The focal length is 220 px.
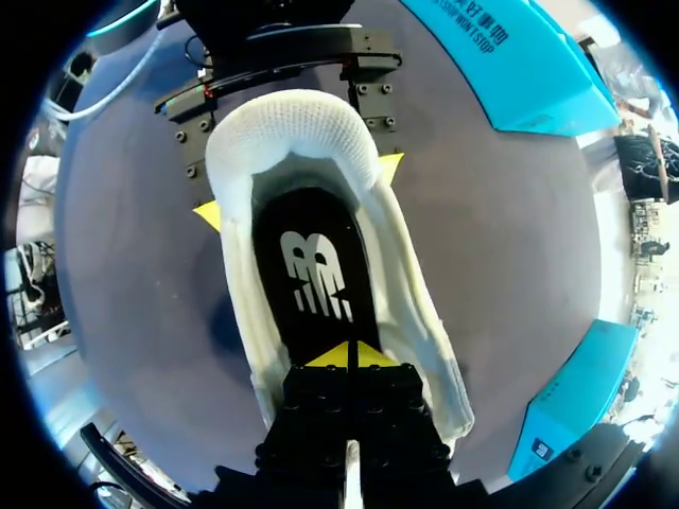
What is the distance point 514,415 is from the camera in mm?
223

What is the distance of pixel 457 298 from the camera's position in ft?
0.596

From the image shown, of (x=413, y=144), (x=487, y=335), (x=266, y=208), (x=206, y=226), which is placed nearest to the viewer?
(x=266, y=208)

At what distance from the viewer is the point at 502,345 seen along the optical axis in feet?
0.651

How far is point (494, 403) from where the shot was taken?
20.7 cm

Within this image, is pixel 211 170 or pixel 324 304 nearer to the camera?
pixel 211 170

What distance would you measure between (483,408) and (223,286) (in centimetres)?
31.9

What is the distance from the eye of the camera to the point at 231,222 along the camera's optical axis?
0.064m

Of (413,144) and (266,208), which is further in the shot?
(413,144)

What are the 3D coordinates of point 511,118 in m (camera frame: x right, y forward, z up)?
(0.165, 0.154, 0.150)

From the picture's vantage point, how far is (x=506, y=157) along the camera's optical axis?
186 mm

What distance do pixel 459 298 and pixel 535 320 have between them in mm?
146

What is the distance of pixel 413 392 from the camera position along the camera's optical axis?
71 millimetres

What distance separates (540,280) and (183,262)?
37.4cm

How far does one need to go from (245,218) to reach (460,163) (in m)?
0.188

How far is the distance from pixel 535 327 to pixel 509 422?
18.0 centimetres

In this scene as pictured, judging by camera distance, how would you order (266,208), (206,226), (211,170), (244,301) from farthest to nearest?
(206,226)
(266,208)
(244,301)
(211,170)

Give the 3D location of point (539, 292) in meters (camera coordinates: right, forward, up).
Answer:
(0.231, 0.206, -0.039)

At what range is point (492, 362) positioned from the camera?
19.8cm

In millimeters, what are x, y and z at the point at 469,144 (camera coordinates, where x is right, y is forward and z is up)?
(112, 176, 114)

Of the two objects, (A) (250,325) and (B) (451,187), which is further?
(B) (451,187)

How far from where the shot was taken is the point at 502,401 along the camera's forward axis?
0.210 m

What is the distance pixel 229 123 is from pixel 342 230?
7.5 cm
